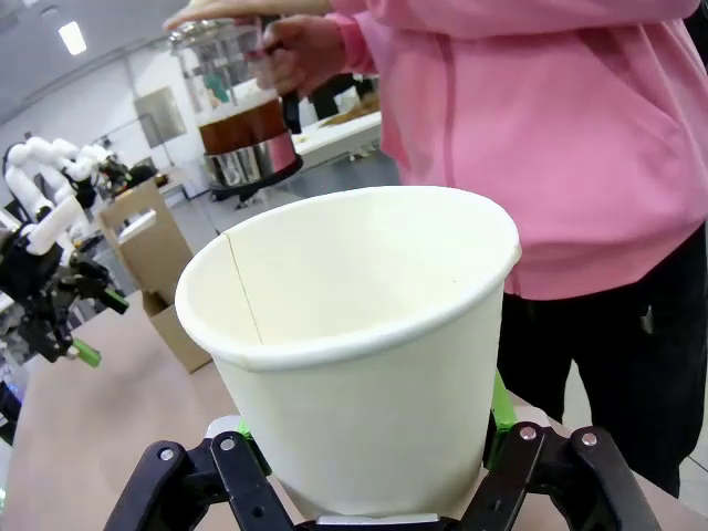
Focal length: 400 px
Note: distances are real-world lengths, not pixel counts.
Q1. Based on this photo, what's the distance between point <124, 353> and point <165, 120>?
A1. 553.9 centimeters

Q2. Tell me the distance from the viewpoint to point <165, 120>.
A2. 502.2 centimeters

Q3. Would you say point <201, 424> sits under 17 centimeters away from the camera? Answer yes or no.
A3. No

